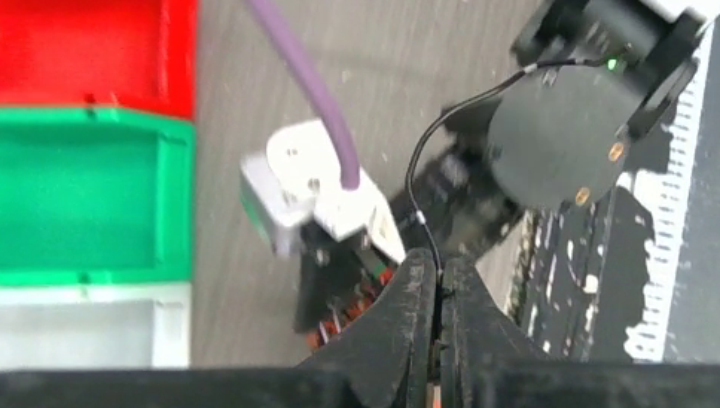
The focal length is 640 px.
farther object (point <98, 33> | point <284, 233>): point <98, 33>
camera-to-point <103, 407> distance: 3.6 cm
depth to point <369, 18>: 55.0 cm
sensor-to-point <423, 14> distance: 55.1 cm
